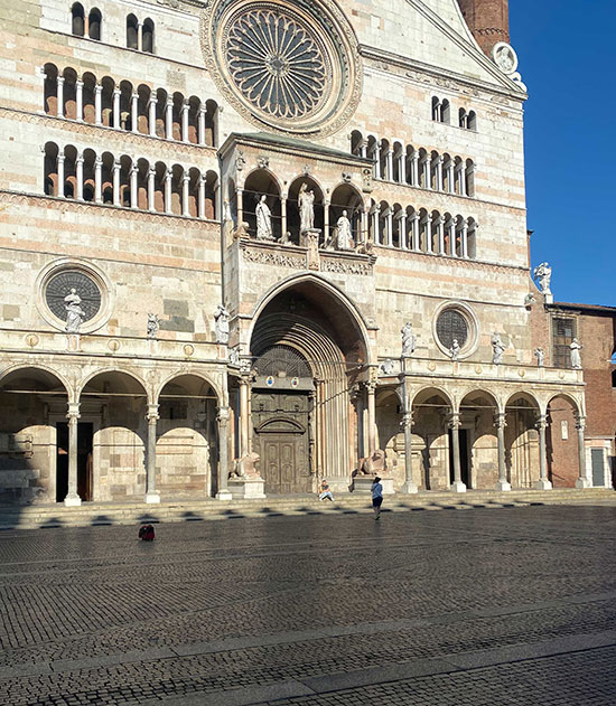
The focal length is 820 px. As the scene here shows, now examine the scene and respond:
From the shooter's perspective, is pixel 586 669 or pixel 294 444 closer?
pixel 586 669

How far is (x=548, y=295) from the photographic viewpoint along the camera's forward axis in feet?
143

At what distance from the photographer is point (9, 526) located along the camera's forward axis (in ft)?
77.8

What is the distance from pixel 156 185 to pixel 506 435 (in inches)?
831

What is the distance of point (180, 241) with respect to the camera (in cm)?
3350

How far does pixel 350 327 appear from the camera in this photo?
36156mm

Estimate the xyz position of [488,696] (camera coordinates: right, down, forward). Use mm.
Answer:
(1473, 2801, 6719)

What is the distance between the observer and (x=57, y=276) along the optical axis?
31.1 m

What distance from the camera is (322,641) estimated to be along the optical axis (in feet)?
28.2

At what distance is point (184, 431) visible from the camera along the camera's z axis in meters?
33.0

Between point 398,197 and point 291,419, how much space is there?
38.5 ft

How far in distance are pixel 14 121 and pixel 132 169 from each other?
4668 mm

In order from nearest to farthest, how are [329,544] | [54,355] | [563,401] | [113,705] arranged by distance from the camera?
[113,705] → [329,544] → [54,355] → [563,401]

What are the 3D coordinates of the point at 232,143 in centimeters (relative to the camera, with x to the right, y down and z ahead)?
(-309, -855, 3369)

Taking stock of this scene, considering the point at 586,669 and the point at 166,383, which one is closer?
the point at 586,669

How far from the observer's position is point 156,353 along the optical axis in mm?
30094

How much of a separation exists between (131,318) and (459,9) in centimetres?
2654

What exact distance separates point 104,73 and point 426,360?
58.7ft

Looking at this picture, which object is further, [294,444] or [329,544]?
[294,444]

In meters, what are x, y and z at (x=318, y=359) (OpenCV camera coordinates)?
(0.48, 0.30, 37.44)

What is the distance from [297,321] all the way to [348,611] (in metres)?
26.9

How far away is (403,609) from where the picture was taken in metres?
10.3

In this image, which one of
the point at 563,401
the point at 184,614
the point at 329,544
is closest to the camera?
the point at 184,614
